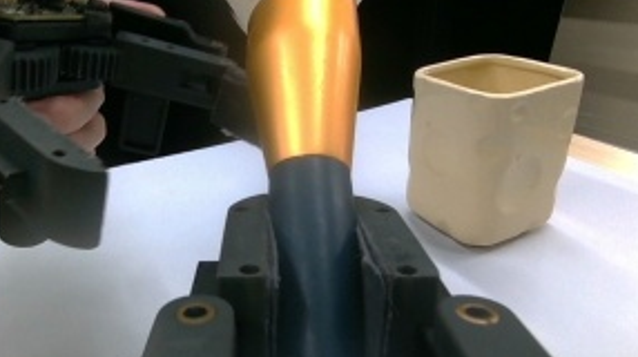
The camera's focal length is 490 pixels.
Q1. In a list sorted by decreasing x-coordinate, would an object exactly at the image centre come after or before the cup?
A1. after

Q2. Could the gripper sweep through the whole left half of the photo and hit the cup?
A2. no

